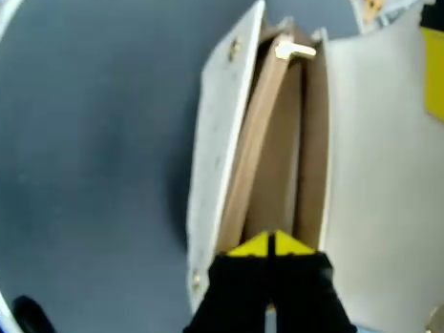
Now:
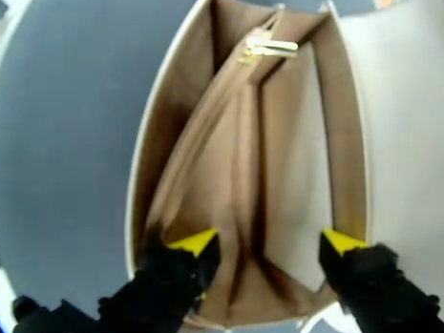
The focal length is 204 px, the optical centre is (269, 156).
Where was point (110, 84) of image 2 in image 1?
[104, 79]
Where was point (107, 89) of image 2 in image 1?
[101, 84]
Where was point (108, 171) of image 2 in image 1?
[98, 162]
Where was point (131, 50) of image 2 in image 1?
[126, 48]
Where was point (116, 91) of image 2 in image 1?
[110, 86]
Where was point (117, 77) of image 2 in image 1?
[112, 74]
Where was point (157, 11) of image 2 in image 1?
[152, 13]
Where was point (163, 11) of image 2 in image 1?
[159, 14]
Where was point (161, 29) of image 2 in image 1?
[156, 31]
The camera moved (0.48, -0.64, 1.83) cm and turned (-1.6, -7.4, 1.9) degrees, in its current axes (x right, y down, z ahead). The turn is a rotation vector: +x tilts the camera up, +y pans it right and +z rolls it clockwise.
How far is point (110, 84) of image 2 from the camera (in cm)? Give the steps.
Match in image 1: (104, 79)
Lens distortion: too large to triangulate
Depth ≈ 13.3 cm
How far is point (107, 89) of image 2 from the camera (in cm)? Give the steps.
Match in image 1: (101, 84)
Lens distortion: too large to triangulate
Depth ≈ 13.2 cm
